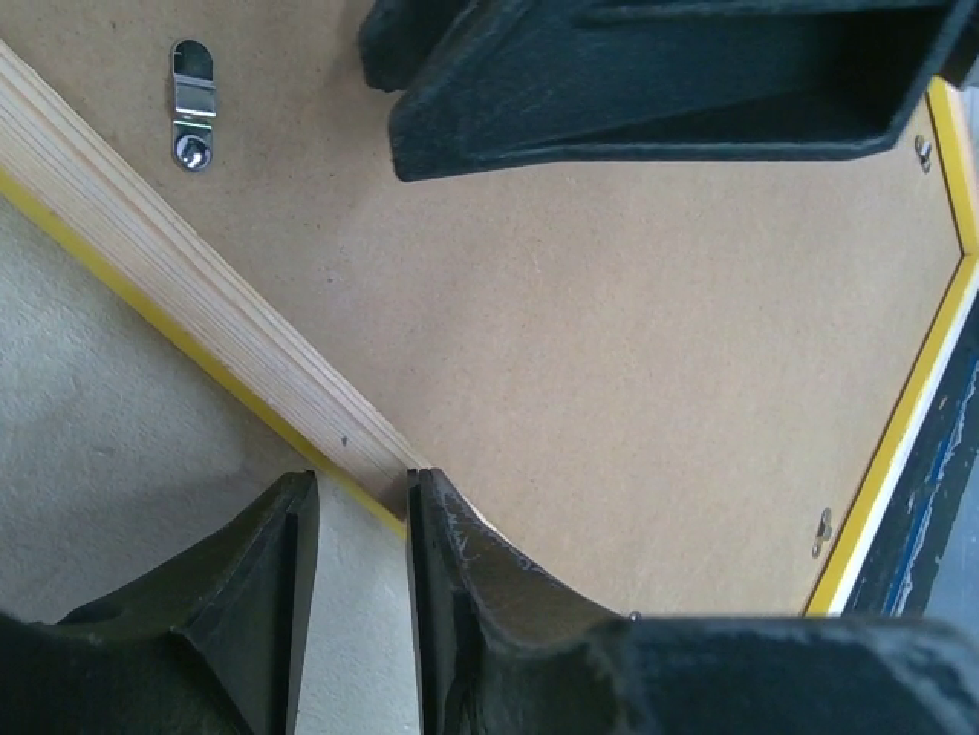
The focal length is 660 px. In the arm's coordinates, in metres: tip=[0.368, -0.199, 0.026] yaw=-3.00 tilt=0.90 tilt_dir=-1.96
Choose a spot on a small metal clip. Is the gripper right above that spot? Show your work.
Small metal clip: pixel (191, 60)
Going straight down, the gripper lands at: (364, 485)
Error right in the picture ≈ -0.036 m
Error up in the picture ≈ 0.085 m
Picture right, in the arm's axes = (cos(yaw), sin(yaw)) = (cos(-3.00), sin(-3.00)) = (-0.990, -0.141)
Picture up, in the arm's axes = (-sin(yaw), cos(yaw)) = (0.141, -0.990)
Move = error right × picture right + error up × picture up = -0.036 × (-0.990, -0.141) + 0.085 × (0.141, -0.990) = (0.048, -0.079) m
Target = tip + move = (0.368, -0.199) + (0.048, -0.079) = (0.416, -0.278) m
Length of the move = √(0.048² + (-0.079)²) = 0.092 m
Lined up (within 0.02 m)? 0.092 ≥ 0.02, so no
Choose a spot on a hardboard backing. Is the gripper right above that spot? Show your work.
Hardboard backing: pixel (629, 329)
Going straight down, the gripper lands at: (364, 485)
Error right in the picture ≈ 0.101 m
Error up in the picture ≈ 0.034 m
Picture right, in the arm's axes = (cos(yaw), sin(yaw)) = (cos(-3.00), sin(-3.00)) = (-0.990, -0.141)
Picture up, in the arm's axes = (-sin(yaw), cos(yaw)) = (0.141, -0.990)
Move = error right × picture right + error up × picture up = 0.101 × (-0.990, -0.141) + 0.034 × (0.141, -0.990) = (-0.095, -0.048) m
Target = tip + move = (0.368, -0.199) + (-0.095, -0.048) = (0.273, -0.247) m
Length of the move = √((-0.095)² + (-0.048)²) = 0.106 m
Lined up (within 0.02 m)? 0.106 ≥ 0.02, so no
